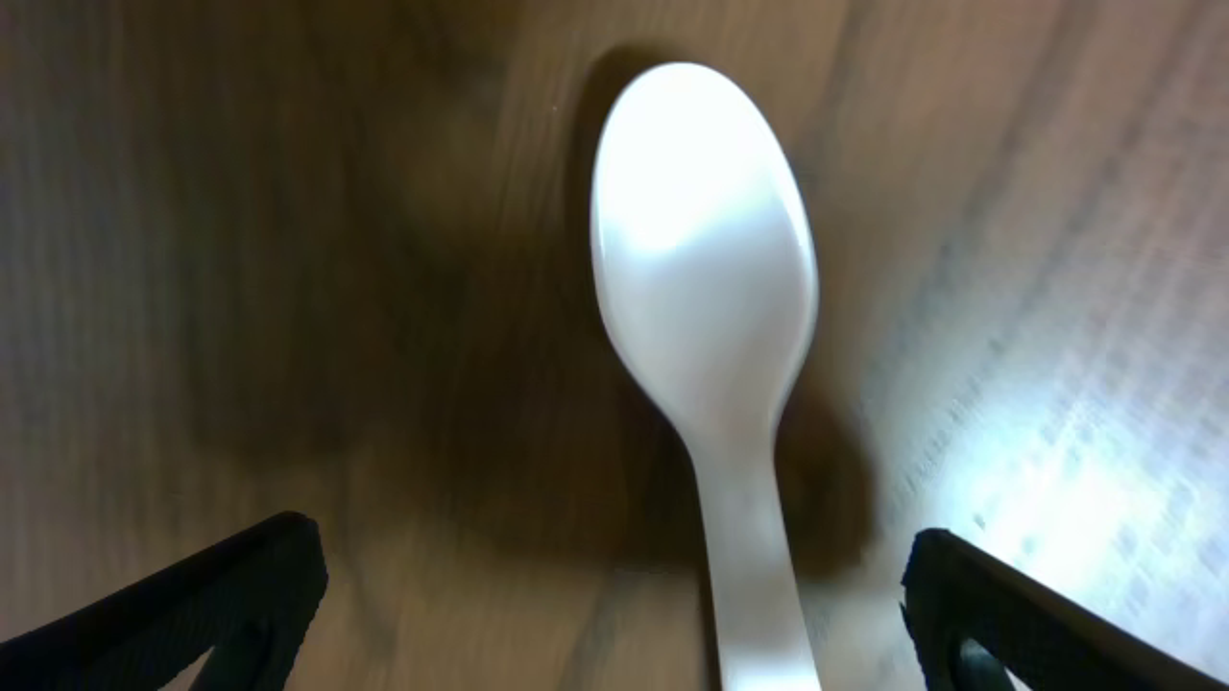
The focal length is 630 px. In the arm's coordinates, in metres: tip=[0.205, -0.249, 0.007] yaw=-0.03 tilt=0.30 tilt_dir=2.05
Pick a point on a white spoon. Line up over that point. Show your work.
White spoon: at (705, 275)
Going straight down, the gripper lands at: (623, 519)
Error right in the image ≈ 0.014 m
Error up in the image ≈ 0.044 m
Image right, in the arm's axes = (cos(yaw), sin(yaw)) = (cos(-0.03), sin(-0.03)) = (1.000, -0.030)
Image up, in the arm's axes = (-sin(yaw), cos(yaw)) = (0.030, 1.000)
Move = error right * image right + error up * image up = 0.014 * (1.000, -0.030) + 0.044 * (0.030, 1.000) = (0.015, 0.044) m
New position = tip + move = (0.205, -0.249) + (0.015, 0.044) = (0.220, -0.205) m
Length of the move = sqrt(0.015^2 + 0.044^2) = 0.046 m
Lined up before the move (within 0.02 m)? 0.046 >= 0.02, so no
